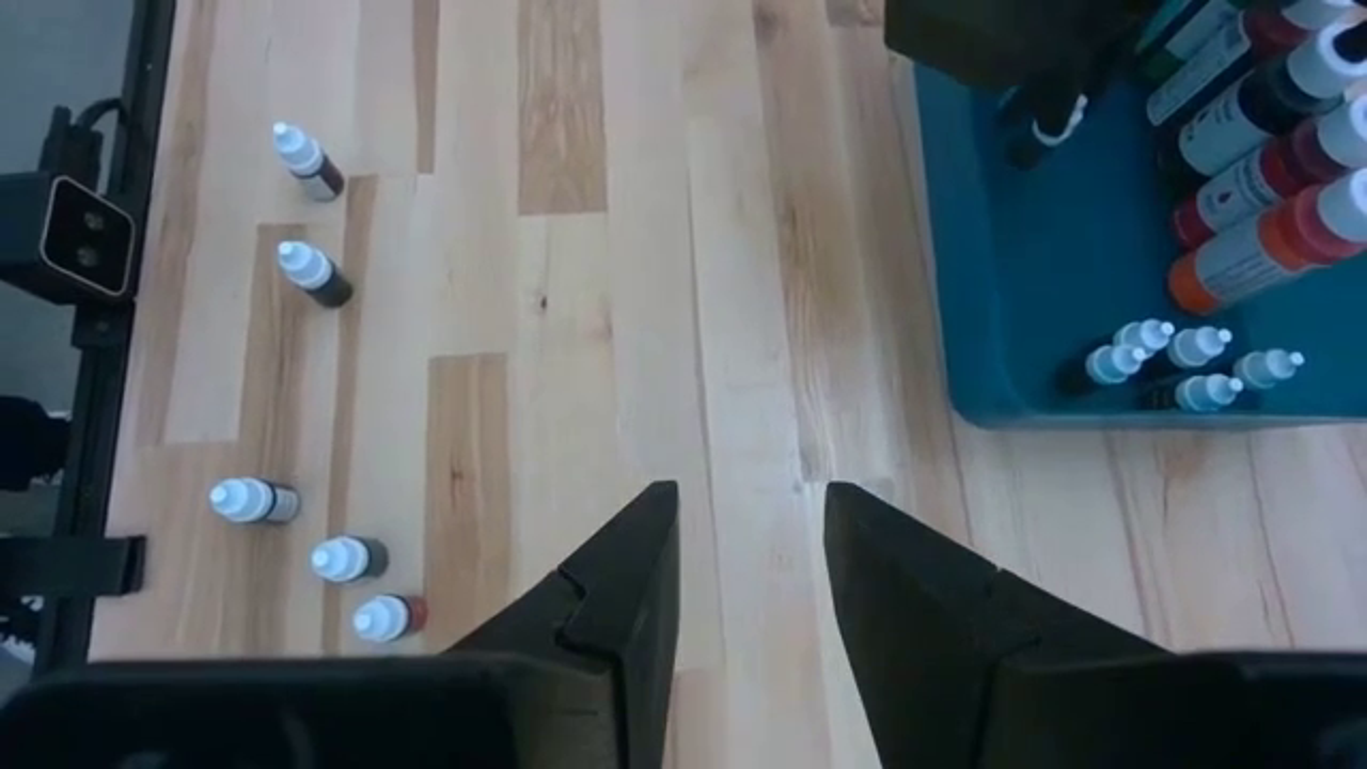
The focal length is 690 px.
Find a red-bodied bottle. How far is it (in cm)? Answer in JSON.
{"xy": [1316, 152], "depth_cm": 29.7}
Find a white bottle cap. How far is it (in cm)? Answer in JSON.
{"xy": [338, 558], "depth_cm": 27.6}
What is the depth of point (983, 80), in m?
0.245
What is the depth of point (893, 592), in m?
0.078
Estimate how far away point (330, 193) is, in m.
0.351
